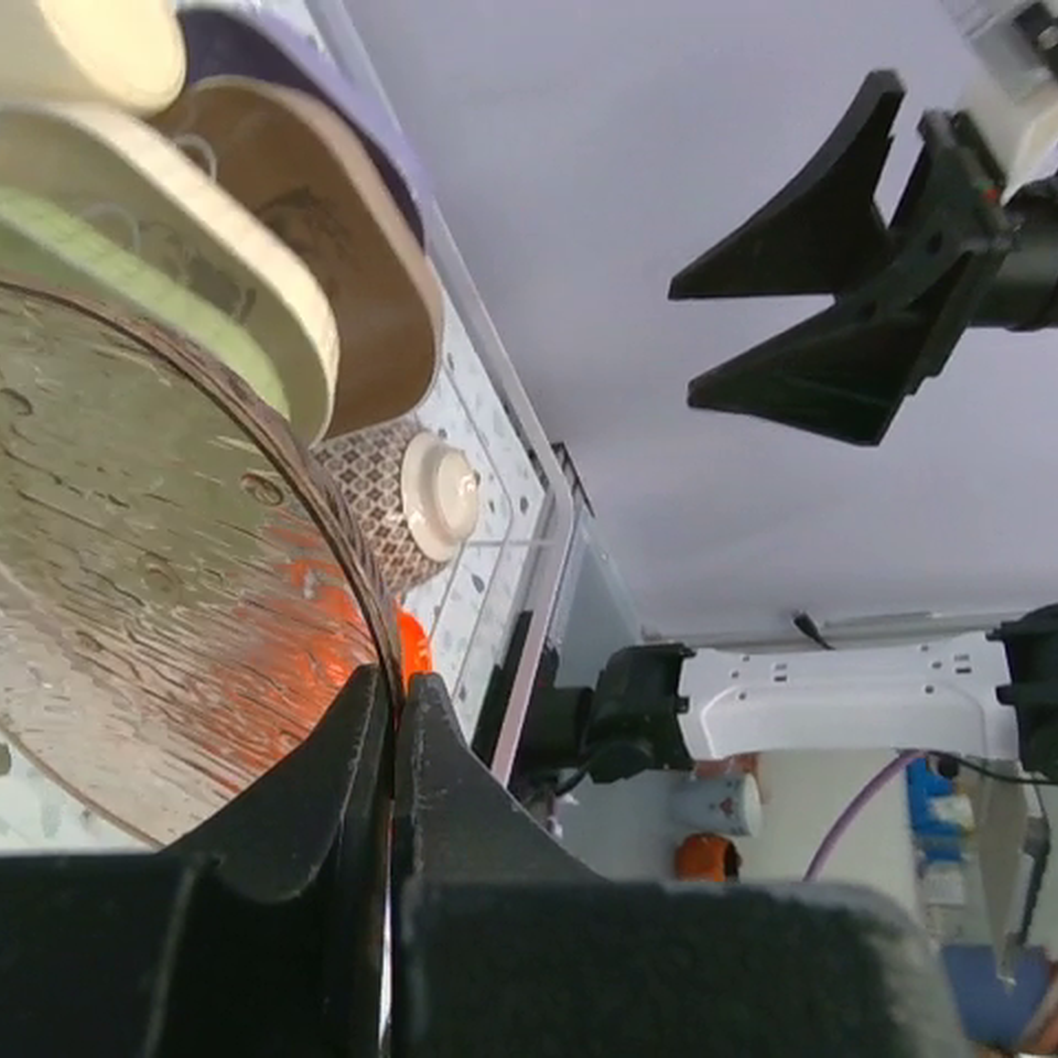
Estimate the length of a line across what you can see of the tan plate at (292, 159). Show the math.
True size ~ 13.7 cm
Opposite edges: (227, 78), (412, 407)
Size in pixels = sqrt((412 - 227)**2 + (407 - 78)**2) = 377 px
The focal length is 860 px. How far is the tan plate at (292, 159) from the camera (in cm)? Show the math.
Depth = focal length * true size / size in pixels = 860 * 13.7 / 377 = 31.3 cm
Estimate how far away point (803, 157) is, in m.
0.605
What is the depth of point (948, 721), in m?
0.507
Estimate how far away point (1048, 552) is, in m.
0.774
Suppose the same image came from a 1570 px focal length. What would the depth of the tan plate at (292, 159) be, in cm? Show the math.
Depth = focal length * true size / size in pixels = 1570 * 13.7 / 377 = 57.1 cm
